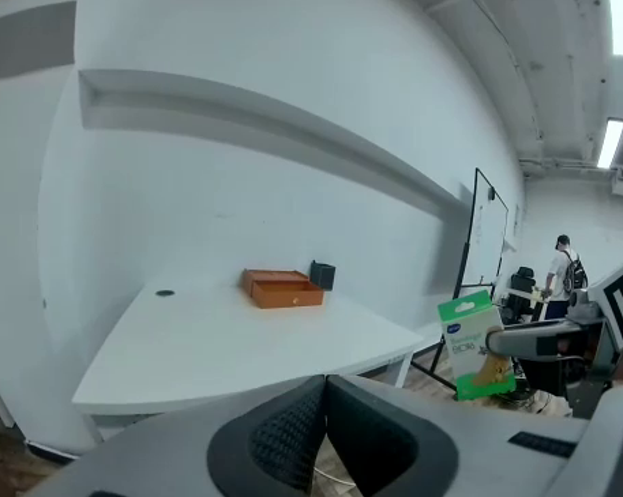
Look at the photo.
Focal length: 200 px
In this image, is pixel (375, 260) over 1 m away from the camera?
Yes
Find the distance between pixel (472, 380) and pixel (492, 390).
Around 0.03 m, point to point.
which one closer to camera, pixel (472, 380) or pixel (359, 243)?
Pixel (472, 380) is closer.
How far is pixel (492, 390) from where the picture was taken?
The depth is 0.15 m.
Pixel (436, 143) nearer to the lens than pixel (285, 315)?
No
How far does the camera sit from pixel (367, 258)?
1.57 m or so.
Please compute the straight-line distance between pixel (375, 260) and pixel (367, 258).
It comes to 0.10 m.
